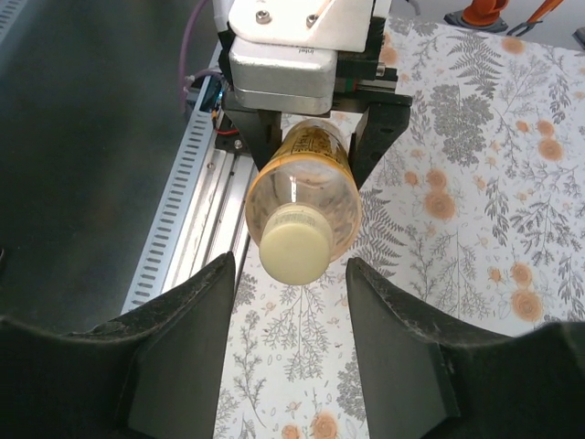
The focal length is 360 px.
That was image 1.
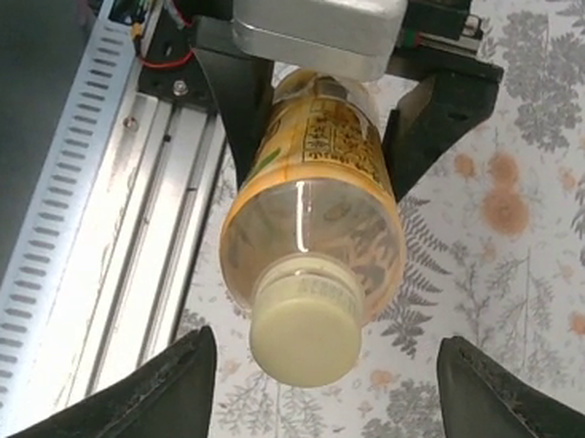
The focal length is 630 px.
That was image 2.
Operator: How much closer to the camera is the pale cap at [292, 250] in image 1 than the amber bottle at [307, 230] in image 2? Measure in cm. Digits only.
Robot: 4.4
